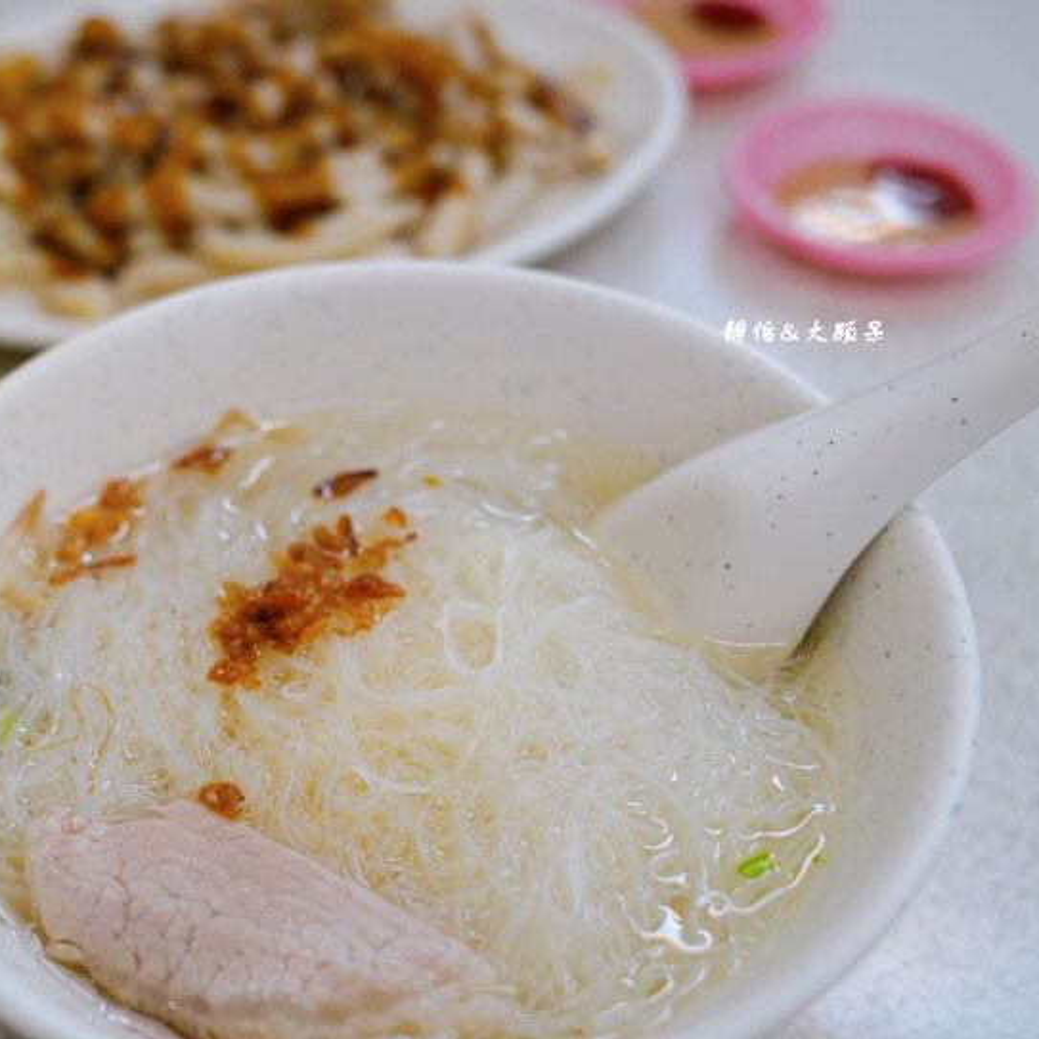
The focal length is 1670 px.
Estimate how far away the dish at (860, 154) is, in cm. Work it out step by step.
Edges: (724, 187), (1032, 187)
Real size ≈ 8.3 cm
Size in the image = 1032 - 724 = 308 px
Distance from the camera = focal length * real size / size in the image = 1670 * 8.3 / 308 = 45.0 cm
